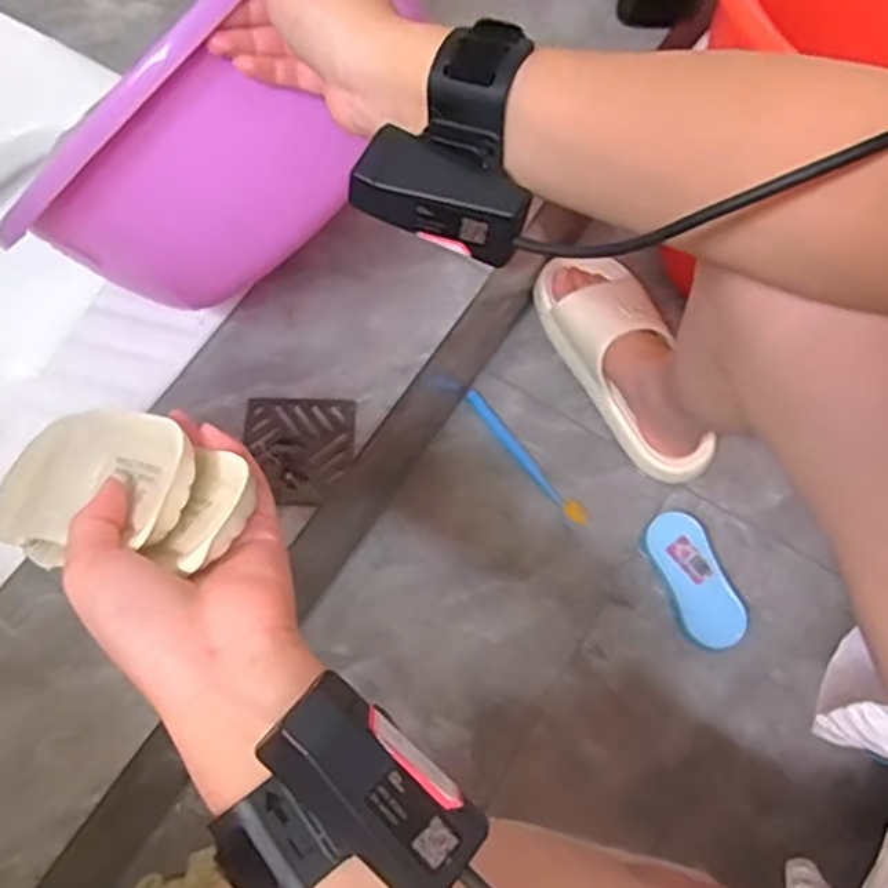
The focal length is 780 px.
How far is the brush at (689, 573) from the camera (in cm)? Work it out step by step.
Edge pixels: (661, 512), (729, 648)
Real span parallel to the image plane ≈ 14.2 cm
Span in the image = √((729 - 661)² + (648 - 512)²) = 152 px
Depth = focal length × real span / span in the image = 780 × 14.2 / 152 = 72.9 cm
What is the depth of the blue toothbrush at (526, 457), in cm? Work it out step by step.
Edge pixels: (466, 393), (585, 523)
Real span parallel to the image plane ≈ 17.9 cm
Span in the image = √((585 - 466)² + (523 - 393)²) = 176 px
Depth = focal length × real span / span in the image = 780 × 17.9 / 176 = 79.3 cm
